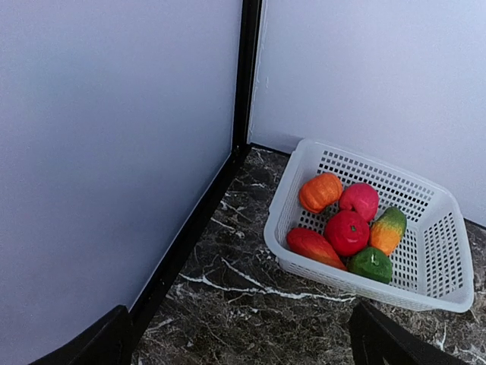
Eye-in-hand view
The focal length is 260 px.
Q1. What would you say the width of the food at <321, 192> is?
A1. 0.052 metres

Q2. Work out how far the white basket at <430, 258> is from the food at <321, 192>.
A2. 0.257 metres

